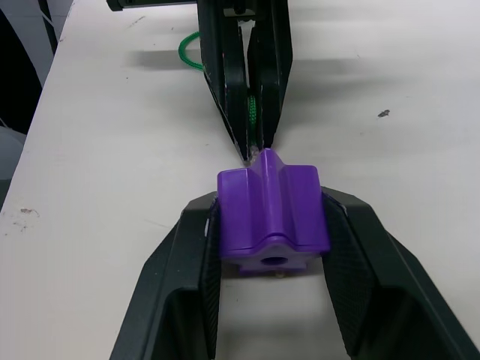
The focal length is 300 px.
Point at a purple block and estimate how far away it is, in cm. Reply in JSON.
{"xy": [272, 223], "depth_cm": 7.2}
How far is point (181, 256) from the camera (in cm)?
6.3
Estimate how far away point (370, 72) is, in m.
0.15
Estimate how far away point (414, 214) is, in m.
0.11
